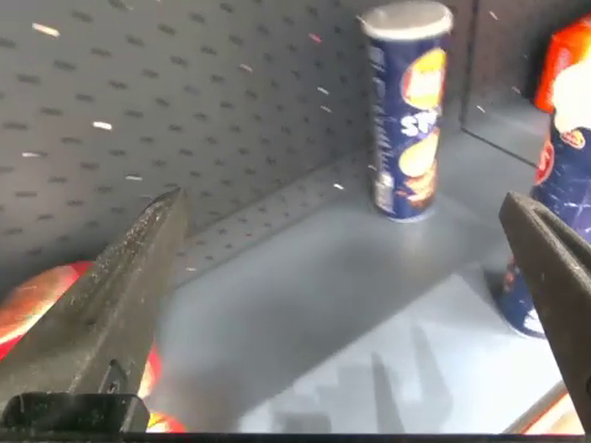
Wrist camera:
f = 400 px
When you look at this picture and think about how far things are from the camera, which would you say is nearer, the spot at (x=382, y=47) or the spot at (x=293, y=121)? Answer: the spot at (x=382, y=47)
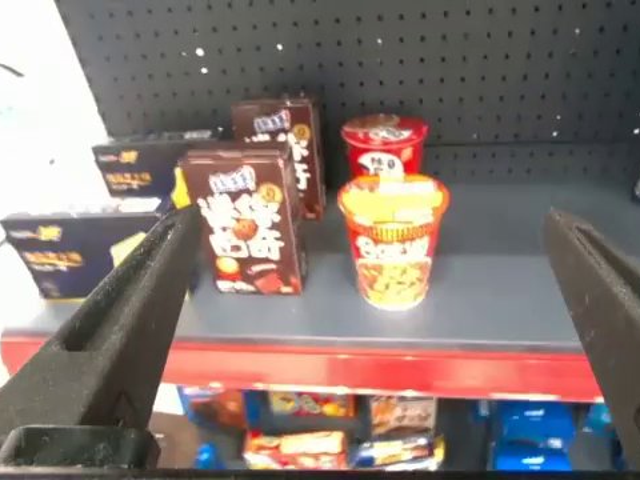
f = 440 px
When you look at this picture and think about how far things are from the camera, which would you say is nearer, the spot at (x=611, y=367) or the spot at (x=371, y=59)? Answer: the spot at (x=611, y=367)
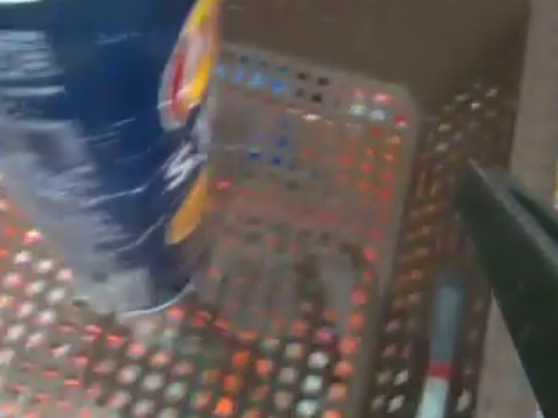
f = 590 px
When you look at this picture and think about how far things are from the camera, which would you say is nearer, the spot at (x=360, y=224) or the spot at (x=533, y=41)? Answer: the spot at (x=533, y=41)
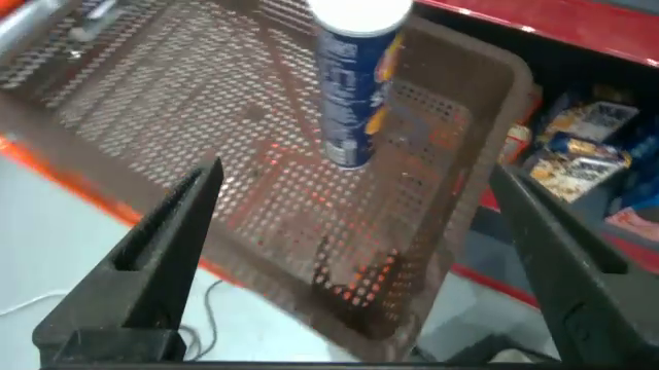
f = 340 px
When you look at this picture and think about how far things are from the camera, which would you say is nearer, the spot at (x=552, y=128) or the spot at (x=478, y=141)? Answer: the spot at (x=478, y=141)
